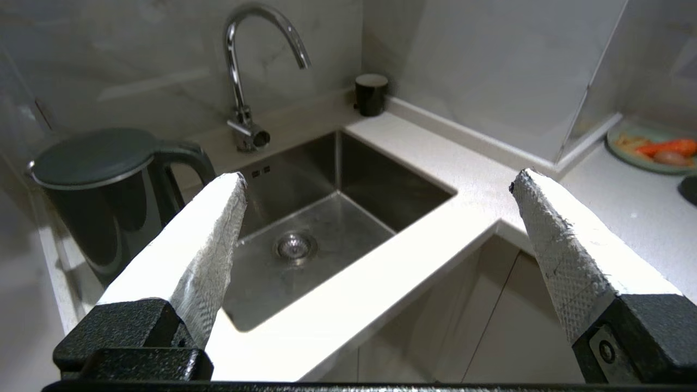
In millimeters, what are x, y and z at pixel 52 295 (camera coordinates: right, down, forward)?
(-399, 127, 471)

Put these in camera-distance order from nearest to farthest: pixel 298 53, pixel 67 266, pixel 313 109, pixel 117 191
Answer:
1. pixel 117 191
2. pixel 67 266
3. pixel 298 53
4. pixel 313 109

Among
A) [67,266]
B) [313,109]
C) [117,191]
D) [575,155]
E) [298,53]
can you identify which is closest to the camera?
[117,191]

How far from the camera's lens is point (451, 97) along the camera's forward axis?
2.856 feet

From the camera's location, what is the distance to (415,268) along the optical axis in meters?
0.58

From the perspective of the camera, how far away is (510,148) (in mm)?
801

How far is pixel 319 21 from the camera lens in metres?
0.90

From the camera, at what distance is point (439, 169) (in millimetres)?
807

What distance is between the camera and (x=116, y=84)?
66.5 cm

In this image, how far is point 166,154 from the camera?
1.408ft

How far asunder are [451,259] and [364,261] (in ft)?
0.48

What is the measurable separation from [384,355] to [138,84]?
71.7cm

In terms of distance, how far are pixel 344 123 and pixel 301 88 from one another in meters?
0.15

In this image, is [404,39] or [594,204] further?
[404,39]

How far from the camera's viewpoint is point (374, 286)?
1.814 ft

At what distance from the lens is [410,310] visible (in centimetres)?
64.1

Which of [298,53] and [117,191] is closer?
[117,191]

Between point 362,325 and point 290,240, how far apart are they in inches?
18.53

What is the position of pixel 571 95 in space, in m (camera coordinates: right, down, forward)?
(0.420, -0.201, 0.668)

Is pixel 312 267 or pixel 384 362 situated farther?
pixel 312 267

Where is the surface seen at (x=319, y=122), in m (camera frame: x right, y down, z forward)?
(-0.084, -0.217, 0.981)

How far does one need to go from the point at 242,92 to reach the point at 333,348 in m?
0.58

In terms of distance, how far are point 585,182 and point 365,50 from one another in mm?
662
